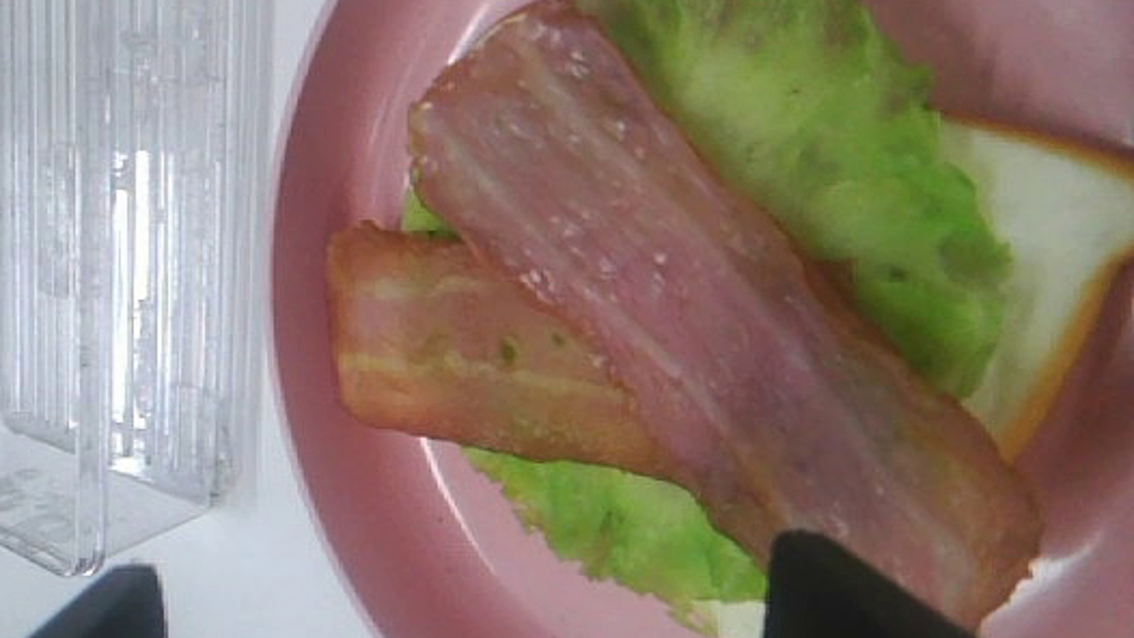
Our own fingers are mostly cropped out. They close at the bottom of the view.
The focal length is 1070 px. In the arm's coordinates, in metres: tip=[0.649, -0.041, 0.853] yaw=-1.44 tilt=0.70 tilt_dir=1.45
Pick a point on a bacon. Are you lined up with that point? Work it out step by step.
Bacon: pixel (785, 417)
Going straight down, the gripper lands at: (739, 454)
Offset right in the picture ≈ 0.007 m
Offset up in the picture ≈ 0.008 m
Picture right, in the arm's axes = (cos(yaw), sin(yaw)) = (cos(-1.44), sin(-1.44)) = (0.130, -0.991)
Picture up, in the arm's axes = (-sin(yaw), cos(yaw)) = (0.991, 0.130)
Move = offset right × picture right + offset up × picture up = 0.007 × (0.130, -0.991) + 0.008 × (0.991, 0.130) = (0.009, -0.006) m
Goal = tip + move = (0.649, -0.041) + (0.009, -0.006) = (0.658, -0.047) m
Distance to move = √(0.009² + (-0.006)²) = 0.011 m
Lined up (within 0.02 m)? 0.011 < 0.02, so yes
